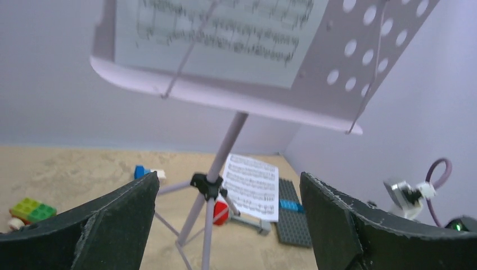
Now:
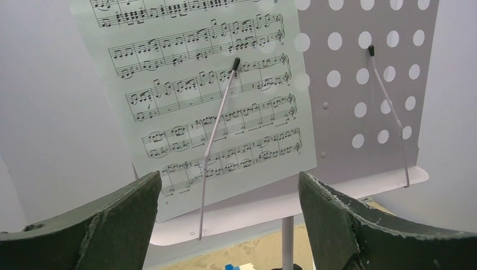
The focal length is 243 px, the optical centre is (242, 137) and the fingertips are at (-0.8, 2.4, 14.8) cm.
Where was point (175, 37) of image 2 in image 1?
out of view
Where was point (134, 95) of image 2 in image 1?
out of view
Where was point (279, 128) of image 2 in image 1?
[284, 28]
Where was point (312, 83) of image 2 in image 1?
out of view
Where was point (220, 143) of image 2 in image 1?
[226, 9]
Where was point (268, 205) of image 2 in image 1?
[238, 100]
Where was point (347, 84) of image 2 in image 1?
[356, 14]
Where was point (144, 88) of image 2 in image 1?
out of view
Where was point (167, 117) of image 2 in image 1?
out of view
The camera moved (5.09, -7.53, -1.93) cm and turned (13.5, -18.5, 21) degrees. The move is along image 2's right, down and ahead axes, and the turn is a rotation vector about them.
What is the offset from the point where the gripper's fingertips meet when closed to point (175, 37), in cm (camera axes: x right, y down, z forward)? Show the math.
In image 1: out of view, so can't triangulate
Depth ≈ 22.8 cm
Right of the camera = (x − centre x) × depth / focal length = (175 − 242) × 22.8 / 243 = -6.3 cm
Down from the camera = (y − centre y) × depth / focal length = (37 − 137) × 22.8 / 243 = -9.4 cm
From the fingertips = (right, down, depth) − fingertips = (-6.3, -9.4, 22.8) − (-0.8, 2.4, 14.8) = (-5.5, -11.8, 8.0) cm
Between the fingers? no
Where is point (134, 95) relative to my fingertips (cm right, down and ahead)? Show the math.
In image 1: out of view, so can't triangulate
Depth ≈ 23.1 cm
Right of the camera = (x − centre x) × depth / focal length = (134 − 242) × 23.1 / 243 = -10.3 cm
Down from the camera = (y − centre y) × depth / focal length = (95 − 137) × 23.1 / 243 = -4.0 cm
From the fingertips = (right, down, depth) − fingertips = (-10.3, -4.0, 23.1) − (-0.8, 2.4, 14.8) = (-9.5, -6.4, 8.3) cm
Between the fingers? no
